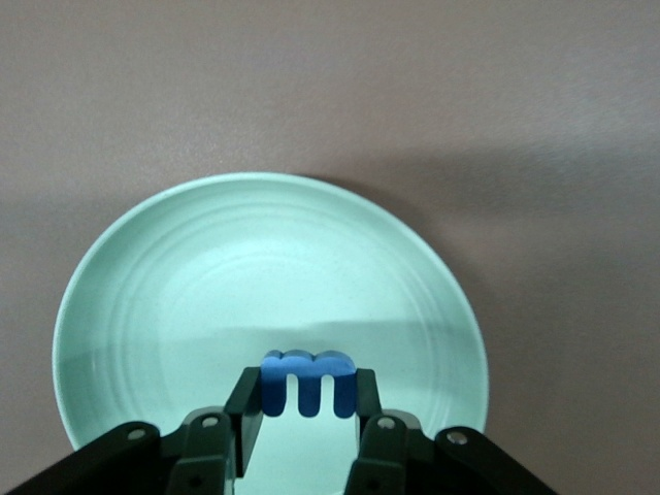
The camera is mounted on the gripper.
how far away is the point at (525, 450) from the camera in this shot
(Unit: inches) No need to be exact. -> 8
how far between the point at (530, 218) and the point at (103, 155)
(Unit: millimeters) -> 206
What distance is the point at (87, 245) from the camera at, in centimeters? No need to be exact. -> 20
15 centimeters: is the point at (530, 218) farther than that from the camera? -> yes
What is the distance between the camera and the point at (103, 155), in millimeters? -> 192
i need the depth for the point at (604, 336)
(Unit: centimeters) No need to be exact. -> 19
